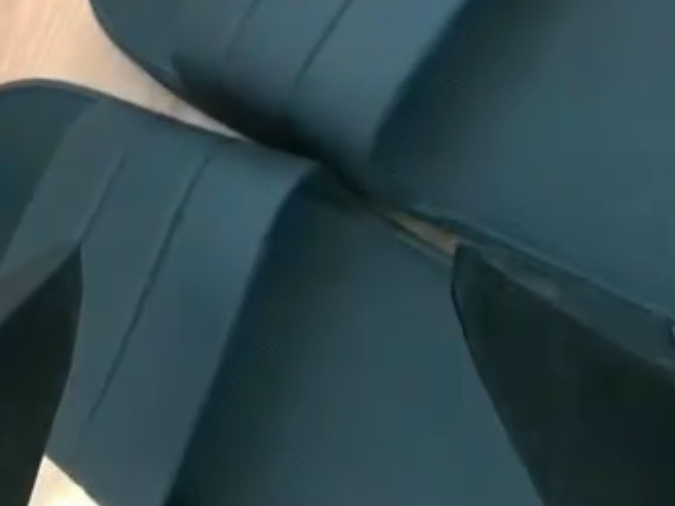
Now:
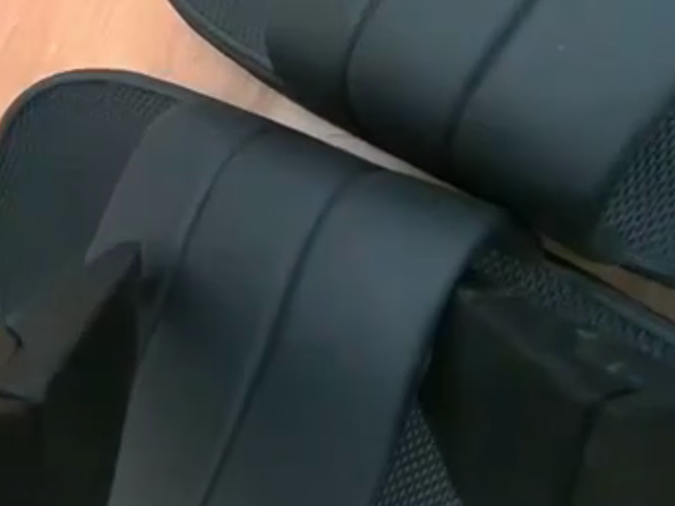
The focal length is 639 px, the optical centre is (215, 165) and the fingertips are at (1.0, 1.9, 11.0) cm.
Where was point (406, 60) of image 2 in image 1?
[261, 61]
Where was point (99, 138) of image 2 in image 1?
[35, 133]
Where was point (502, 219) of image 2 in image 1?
[314, 169]
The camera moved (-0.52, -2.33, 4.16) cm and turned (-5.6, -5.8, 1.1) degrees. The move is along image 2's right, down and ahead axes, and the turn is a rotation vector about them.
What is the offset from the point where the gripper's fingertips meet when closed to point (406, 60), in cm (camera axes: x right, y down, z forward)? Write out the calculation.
In image 1: (261, 61)
Lens distortion: small
With the camera's turn undone = (261, 61) rotated by (5.6, 5.8, -1.1) degrees = (326, -8)
Parallax in x = 326 - 406 = -80 px
Pixels from centre = 326 - 215 = 111 px
Depth = (focal length * move right - pixels from centre * move ahead) / parallax = (639 * (-0.52) - 111 * 4.16) / (-80) = (-332.28 - 461.76) / (-80) = -794.04 / (-80) = 9.9 cm
Right of the camera = (x - centre x) * depth / focal length = (406 - 215) * 9.9 / 639 = 3.0 cm
Down from the camera = (y - centre y) * depth / focal length = (60 - 165) * 9.9 / 639 = -1.6 cm
From the fingertips = (right, down, depth) - fingertips = (3.0, -1.6, 9.9) - (1.0, 1.9, 11.0) = (2.0, -3.5, -1.1) cm
Between the fingers? no
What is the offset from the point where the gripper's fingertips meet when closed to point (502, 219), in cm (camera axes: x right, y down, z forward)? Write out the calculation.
In image 1: (314, 169)
Lens distortion: small
With the camera's turn undone = (314, 169) rotated by (5.6, 5.8, -1.1) degrees = (382, 103)
Parallax in x = 382 - 502 = -120 px
Pixels from centre = 382 - 215 = 167 px
Depth = (focal length * move right - pixels from centre * move ahead) / parallax = (639 * (-0.52) - 167 * 4.16) / (-120) = (-332.28 - 694.72) / (-120) = -1027 / (-120) = 8.6 cm
Right of the camera = (x - centre x) * depth / focal length = (502 - 215) * 8.6 / 639 = 3.9 cm
Down from the camera = (y - centre y) * depth / focal length = (219 - 165) * 8.6 / 639 = 0.7 cm
From the fingertips = (right, down, depth) - fingertips = (3.9, 0.7, 8.6) - (1.0, 1.9, 11.0) = (2.9, -1.2, -2.4) cm
Between the fingers? no
